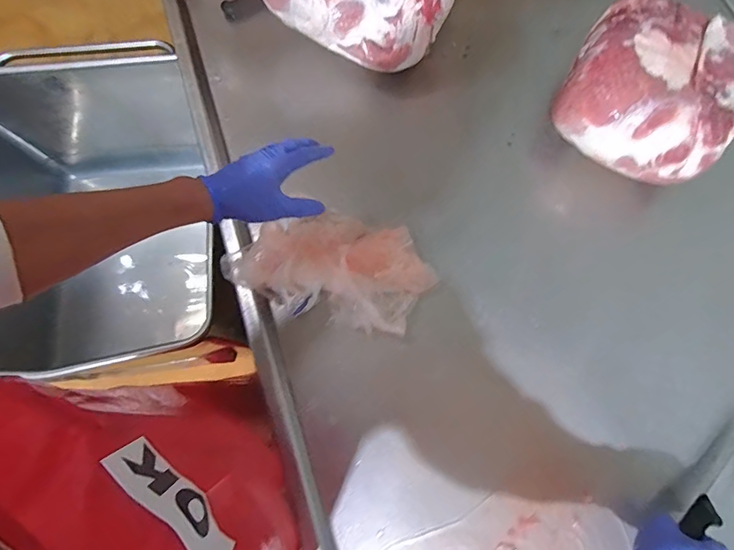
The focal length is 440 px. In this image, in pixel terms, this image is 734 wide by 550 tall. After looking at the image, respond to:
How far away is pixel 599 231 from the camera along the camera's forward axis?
2.612 ft

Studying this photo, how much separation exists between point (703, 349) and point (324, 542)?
2.231 feet

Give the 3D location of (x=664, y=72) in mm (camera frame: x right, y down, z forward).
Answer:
(443, -302, 610)

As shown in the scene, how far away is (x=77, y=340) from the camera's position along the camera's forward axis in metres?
1.293

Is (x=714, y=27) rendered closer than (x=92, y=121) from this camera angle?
Yes

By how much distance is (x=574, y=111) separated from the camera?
655 mm

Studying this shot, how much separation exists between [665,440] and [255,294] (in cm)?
68.3

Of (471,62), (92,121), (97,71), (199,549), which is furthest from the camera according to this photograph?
(92,121)

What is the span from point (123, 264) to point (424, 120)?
927 millimetres

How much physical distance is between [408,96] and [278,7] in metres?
0.270

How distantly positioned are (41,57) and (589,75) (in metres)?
1.193

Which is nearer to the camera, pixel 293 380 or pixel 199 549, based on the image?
pixel 199 549

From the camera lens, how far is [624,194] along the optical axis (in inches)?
30.98

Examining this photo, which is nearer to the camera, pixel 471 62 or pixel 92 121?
pixel 471 62

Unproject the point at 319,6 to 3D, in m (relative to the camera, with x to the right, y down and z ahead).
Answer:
(-0.074, -0.439, 0.721)

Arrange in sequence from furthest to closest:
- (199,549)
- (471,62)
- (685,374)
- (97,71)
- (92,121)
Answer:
(92,121) → (97,71) → (471,62) → (685,374) → (199,549)

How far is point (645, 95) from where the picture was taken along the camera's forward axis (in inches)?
23.68

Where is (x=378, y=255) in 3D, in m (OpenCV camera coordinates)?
(0.021, -0.030, 0.665)

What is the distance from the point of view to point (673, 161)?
0.621m

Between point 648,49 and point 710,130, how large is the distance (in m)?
0.153

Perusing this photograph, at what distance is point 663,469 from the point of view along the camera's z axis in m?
0.625

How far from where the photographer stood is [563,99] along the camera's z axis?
2.242ft

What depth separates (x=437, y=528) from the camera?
622 millimetres
